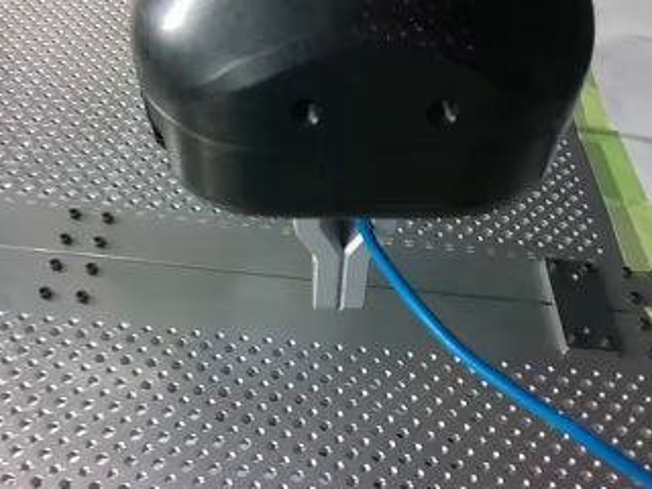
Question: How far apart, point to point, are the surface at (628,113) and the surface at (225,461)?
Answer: Somewhere around 65.5 centimetres.

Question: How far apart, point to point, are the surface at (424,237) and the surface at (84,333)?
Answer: Somewhere around 32.5 centimetres.

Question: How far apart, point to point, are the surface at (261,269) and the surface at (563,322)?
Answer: Somewhere around 27.2 centimetres.

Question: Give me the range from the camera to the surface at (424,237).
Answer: Maybe 61.0 centimetres.

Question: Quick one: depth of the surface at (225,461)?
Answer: Roughly 44.1 centimetres.

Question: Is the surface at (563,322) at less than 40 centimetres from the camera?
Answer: No.

